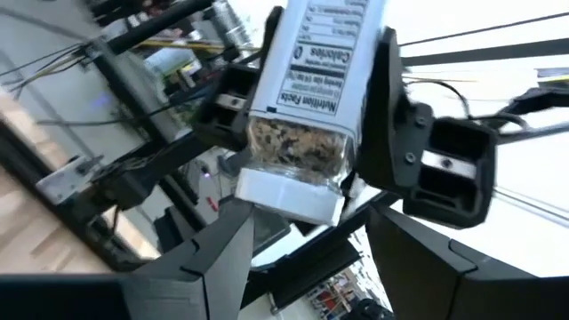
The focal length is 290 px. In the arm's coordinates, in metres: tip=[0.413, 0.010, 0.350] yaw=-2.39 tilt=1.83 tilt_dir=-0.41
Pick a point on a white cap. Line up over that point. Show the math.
White cap: at (289, 197)
Spot straight below the gripper: (313, 213)
Error right in the image ≈ -0.011 m
Error up in the image ≈ 0.000 m
Image right, in the arm's axes = (cos(yaw), sin(yaw)) = (cos(-2.39), sin(-2.39)) = (-0.731, -0.683)
Image up, in the arm's axes = (-sin(yaw), cos(yaw)) = (0.683, -0.731)
Move = error right × image right + error up × image up = -0.011 × (-0.731, -0.683) + 0.000 × (0.683, -0.731) = (0.008, 0.008) m
Target = tip + move = (0.413, 0.010) + (0.008, 0.008) = (0.421, 0.018) m
Distance to move = √(0.008² + 0.008²) = 0.011 m
Already lined up (within 0.02 m)? 0.011 < 0.02, so yes
